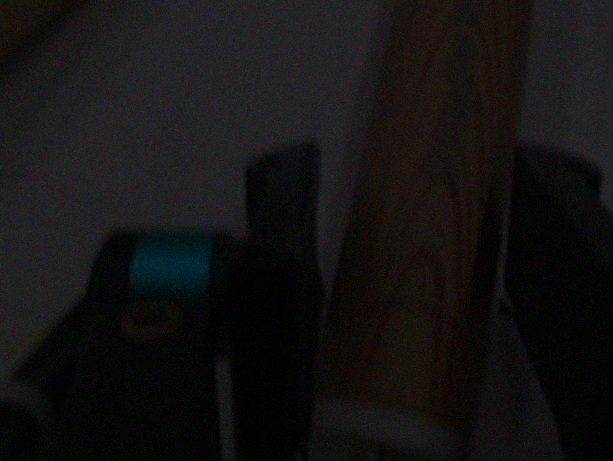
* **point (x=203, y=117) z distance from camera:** 12.7 cm
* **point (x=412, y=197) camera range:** 10.1 cm
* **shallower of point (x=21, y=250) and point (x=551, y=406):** point (x=551, y=406)
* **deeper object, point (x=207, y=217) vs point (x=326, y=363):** point (x=207, y=217)
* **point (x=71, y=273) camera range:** 11.6 cm
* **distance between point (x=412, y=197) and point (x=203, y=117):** 4.5 cm
